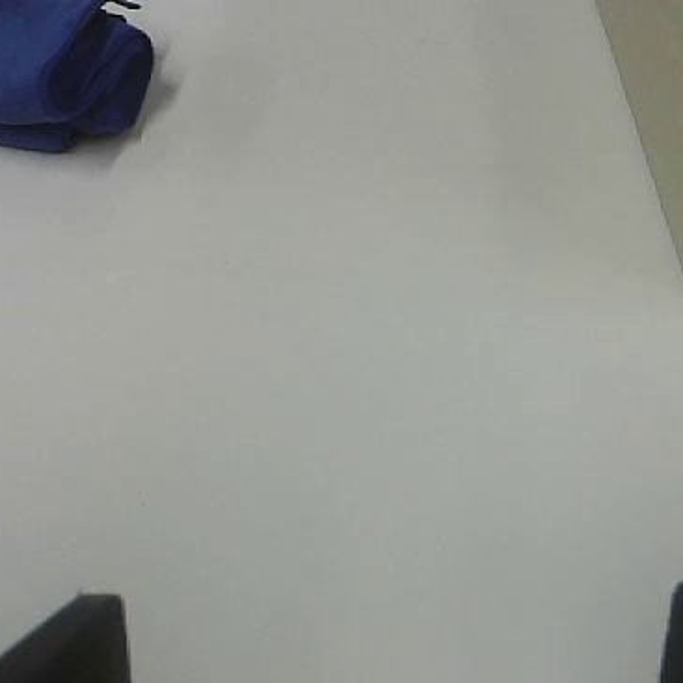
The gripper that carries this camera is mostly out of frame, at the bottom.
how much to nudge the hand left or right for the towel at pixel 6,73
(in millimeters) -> 182 millimeters to the left
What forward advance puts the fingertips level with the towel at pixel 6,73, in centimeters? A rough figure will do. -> approximately 40 centimeters
